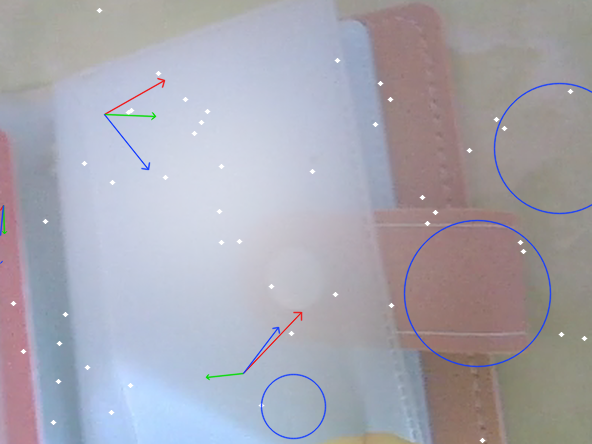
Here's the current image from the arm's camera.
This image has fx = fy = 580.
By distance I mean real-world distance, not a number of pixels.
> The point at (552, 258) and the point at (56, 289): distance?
3.5 in.
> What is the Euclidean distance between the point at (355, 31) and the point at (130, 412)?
3.0 in.
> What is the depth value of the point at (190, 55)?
4.0 in.
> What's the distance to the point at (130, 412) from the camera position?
4.0 in.
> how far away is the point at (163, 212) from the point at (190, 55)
1.1 in.
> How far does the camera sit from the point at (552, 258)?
3.7 in.
